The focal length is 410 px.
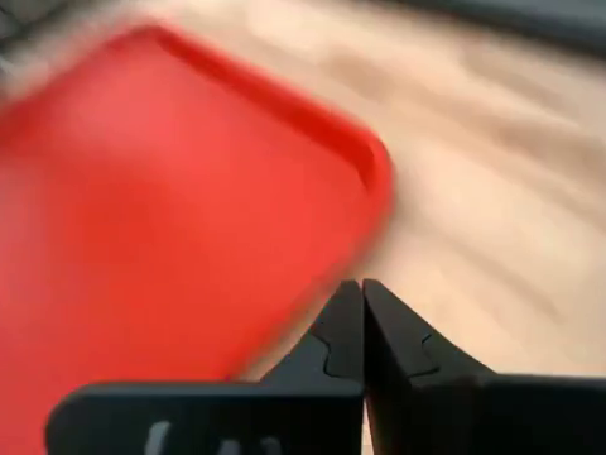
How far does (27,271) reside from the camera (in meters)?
0.331

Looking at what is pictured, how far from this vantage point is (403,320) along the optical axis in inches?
3.10

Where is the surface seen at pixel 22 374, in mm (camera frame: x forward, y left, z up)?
(278, 189, -99)

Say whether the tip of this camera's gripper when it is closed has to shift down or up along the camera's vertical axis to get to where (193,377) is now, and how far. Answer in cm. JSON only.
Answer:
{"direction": "down", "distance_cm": 6.8}

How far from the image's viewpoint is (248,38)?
0.415 meters

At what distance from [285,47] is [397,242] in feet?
0.781

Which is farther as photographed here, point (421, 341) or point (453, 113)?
point (453, 113)

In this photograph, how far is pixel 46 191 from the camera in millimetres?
378

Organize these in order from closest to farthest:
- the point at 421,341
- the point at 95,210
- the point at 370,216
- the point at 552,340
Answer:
the point at 421,341
the point at 552,340
the point at 370,216
the point at 95,210

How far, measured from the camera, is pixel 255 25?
423 mm

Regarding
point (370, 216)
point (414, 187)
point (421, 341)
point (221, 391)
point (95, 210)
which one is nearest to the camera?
point (221, 391)

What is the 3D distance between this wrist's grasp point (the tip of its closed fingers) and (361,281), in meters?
0.136

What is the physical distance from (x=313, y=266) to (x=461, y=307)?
0.291 ft

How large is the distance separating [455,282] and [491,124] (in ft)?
0.389

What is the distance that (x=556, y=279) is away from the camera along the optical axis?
210 mm

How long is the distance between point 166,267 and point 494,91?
10.34 inches

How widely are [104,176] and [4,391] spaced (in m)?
0.180

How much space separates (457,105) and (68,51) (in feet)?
1.594

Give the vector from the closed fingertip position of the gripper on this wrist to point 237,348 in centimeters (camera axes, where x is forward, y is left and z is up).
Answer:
(11.5, 4.9, -4.6)

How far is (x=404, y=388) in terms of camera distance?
0.202 feet

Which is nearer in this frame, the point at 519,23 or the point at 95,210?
the point at 519,23

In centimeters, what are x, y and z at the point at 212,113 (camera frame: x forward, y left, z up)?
(36.5, 7.9, 10.1)

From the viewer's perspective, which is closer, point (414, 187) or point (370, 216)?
point (370, 216)

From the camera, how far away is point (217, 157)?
1.092 ft

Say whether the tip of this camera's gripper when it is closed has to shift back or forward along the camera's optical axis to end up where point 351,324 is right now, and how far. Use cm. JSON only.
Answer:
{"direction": "back", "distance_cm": 3.1}

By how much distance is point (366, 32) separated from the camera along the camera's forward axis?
36.5cm

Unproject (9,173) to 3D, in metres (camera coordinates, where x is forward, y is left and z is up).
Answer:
(0.413, 0.292, 0.053)
